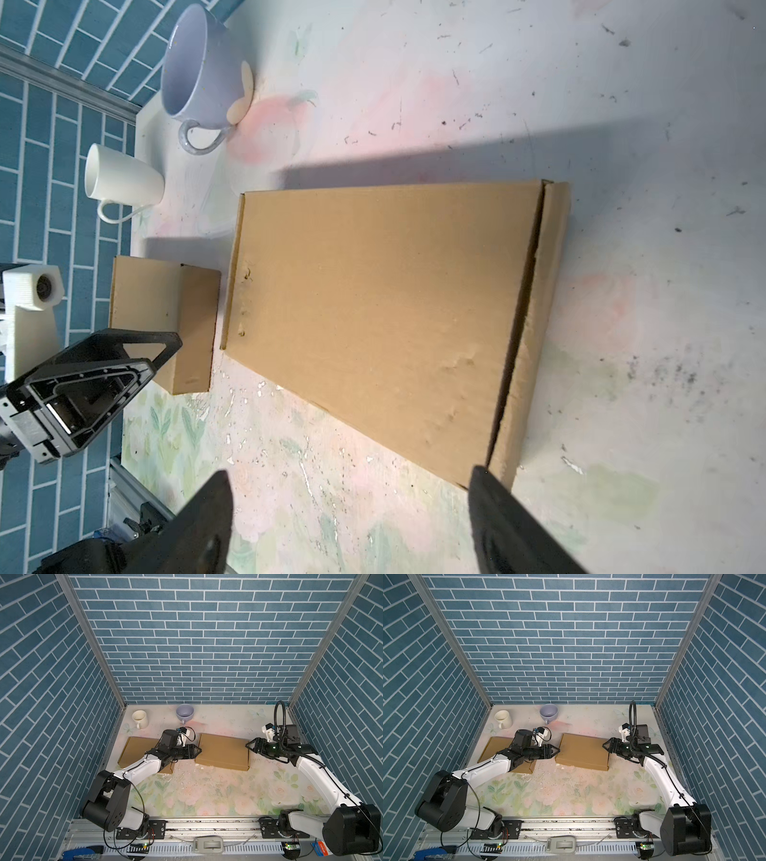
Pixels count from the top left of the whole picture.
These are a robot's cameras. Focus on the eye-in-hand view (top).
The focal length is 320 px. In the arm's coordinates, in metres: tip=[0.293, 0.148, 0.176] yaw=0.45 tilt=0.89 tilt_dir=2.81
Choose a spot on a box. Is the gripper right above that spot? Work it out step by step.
Box: pixel (375, 307)
Where the gripper would land: (473, 417)
Error right in the picture ≈ -0.063 m
Error up in the picture ≈ 0.060 m
Picture right, in the arm's axes = (cos(yaw), sin(yaw)) = (cos(0.45), sin(0.45)) = (0.900, 0.435)
Picture up, in the arm's axes = (-sin(yaw), cos(yaw)) = (-0.435, 0.900)
Move = error right × picture right + error up × picture up = -0.063 × (0.900, 0.435) + 0.060 × (-0.435, 0.900) = (-0.083, 0.027) m
Target = tip + move = (0.293, 0.148) + (-0.083, 0.027) = (0.210, 0.175) m
Length of the move = √((-0.083)² + 0.027²) = 0.087 m
Lined up (within 0.02 m)? 0.087 ≥ 0.02, so no
